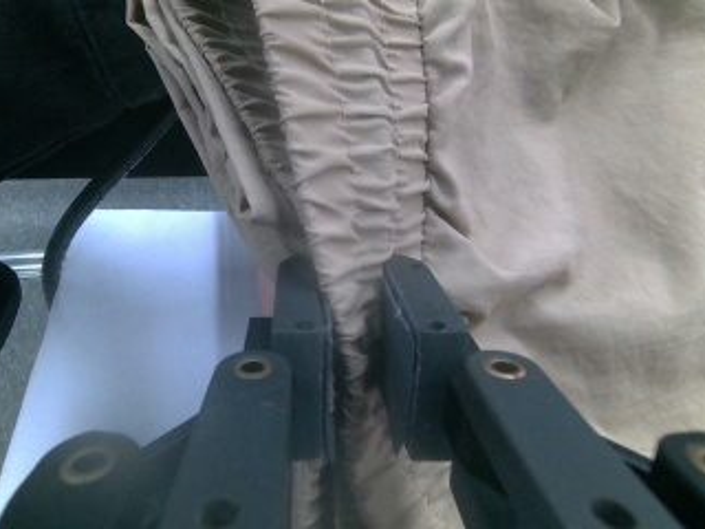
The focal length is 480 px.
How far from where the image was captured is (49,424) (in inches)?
9.16

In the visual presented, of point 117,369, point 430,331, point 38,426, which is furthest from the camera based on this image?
point 117,369

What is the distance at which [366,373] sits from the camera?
93 mm

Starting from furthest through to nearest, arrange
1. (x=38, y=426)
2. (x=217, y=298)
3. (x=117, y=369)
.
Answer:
(x=217, y=298) > (x=117, y=369) > (x=38, y=426)

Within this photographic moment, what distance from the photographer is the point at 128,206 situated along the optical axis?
1292mm

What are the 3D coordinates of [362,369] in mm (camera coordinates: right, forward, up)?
(2, 92, -20)

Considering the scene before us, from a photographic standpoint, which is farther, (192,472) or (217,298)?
(217,298)

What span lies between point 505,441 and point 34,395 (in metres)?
0.271

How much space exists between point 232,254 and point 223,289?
3.6cm

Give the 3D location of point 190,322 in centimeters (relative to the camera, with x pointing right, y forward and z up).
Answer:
(-10.3, 29.4, -3.7)

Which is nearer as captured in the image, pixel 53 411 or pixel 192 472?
pixel 192 472

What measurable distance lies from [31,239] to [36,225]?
0.186 ft

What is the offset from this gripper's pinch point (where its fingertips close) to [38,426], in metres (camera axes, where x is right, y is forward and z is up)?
(-0.160, 0.119, -0.077)

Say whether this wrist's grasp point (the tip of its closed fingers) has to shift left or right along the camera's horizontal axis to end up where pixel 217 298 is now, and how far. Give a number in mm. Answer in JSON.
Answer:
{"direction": "left", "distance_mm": 88}

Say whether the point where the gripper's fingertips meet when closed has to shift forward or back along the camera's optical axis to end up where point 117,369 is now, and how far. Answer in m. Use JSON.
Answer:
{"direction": "forward", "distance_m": 0.149}

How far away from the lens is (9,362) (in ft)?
3.100

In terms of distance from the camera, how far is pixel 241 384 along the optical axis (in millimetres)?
65

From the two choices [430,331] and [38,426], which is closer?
[430,331]

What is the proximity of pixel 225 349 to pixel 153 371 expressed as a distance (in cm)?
4.4

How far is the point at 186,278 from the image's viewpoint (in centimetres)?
32.0

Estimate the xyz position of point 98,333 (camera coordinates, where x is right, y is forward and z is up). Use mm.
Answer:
(-155, 277, -42)

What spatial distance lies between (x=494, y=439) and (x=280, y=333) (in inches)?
1.35

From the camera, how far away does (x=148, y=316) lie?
292 millimetres

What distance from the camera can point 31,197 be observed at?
4.396 ft

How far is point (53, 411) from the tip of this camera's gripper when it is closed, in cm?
21.2

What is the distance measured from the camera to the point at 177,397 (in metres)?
0.256

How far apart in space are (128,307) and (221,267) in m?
0.068
